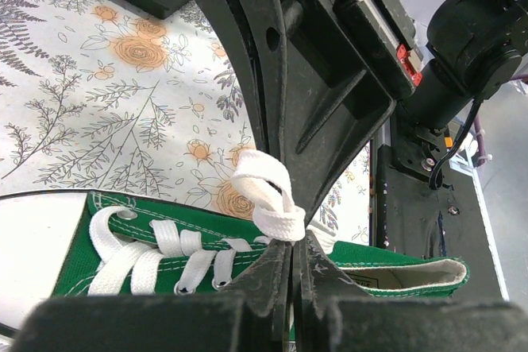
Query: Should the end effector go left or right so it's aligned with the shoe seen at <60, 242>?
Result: For the shoe seen at <60, 242>, it's left.
